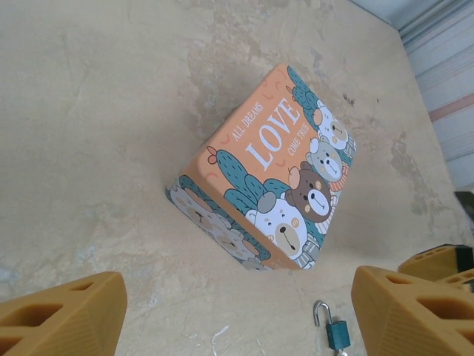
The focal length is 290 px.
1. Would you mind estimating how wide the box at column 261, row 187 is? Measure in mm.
130 mm
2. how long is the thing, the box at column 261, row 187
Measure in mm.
183 mm
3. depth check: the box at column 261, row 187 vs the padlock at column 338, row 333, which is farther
the padlock
